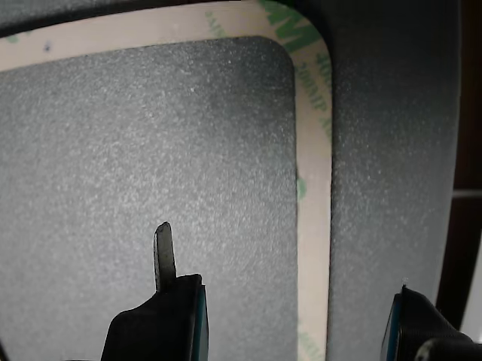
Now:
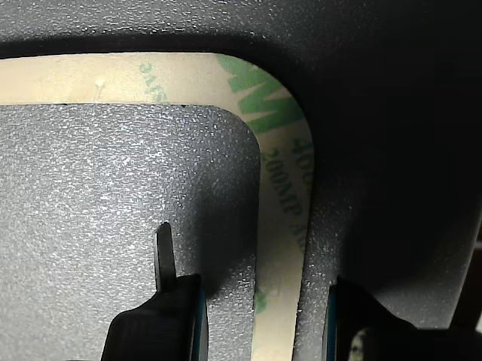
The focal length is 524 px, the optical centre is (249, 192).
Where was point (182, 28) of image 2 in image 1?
out of view
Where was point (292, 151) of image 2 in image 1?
[315, 63]
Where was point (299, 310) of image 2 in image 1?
[333, 193]
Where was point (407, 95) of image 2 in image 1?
[389, 17]
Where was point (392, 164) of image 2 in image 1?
[386, 67]
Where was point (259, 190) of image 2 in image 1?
[295, 94]
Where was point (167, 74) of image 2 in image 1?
[224, 16]
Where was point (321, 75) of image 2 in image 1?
[329, 9]
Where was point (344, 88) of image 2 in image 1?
[345, 16]
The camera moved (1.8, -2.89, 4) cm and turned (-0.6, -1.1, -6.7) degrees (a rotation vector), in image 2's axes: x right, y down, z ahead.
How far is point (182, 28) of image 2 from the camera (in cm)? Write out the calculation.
In image 1: out of view, so can't triangulate
Estimated depth ≈ 9.9 cm
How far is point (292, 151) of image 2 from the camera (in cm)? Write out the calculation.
In image 1: (315, 63)
Lens distortion: too large to triangulate
Estimated depth ≈ 11.0 cm
